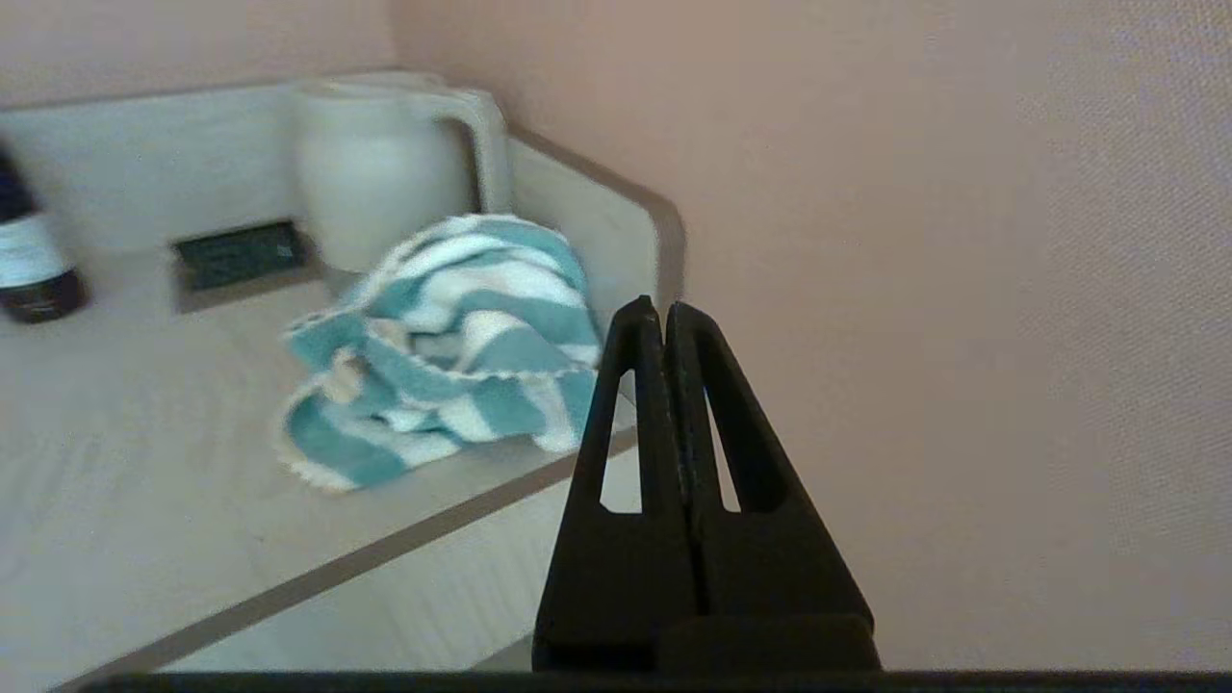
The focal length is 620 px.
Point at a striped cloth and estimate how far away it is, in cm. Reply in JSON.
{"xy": [450, 352], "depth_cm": 39.5}
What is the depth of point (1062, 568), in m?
0.250
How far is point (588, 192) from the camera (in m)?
0.409
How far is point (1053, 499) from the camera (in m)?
0.244
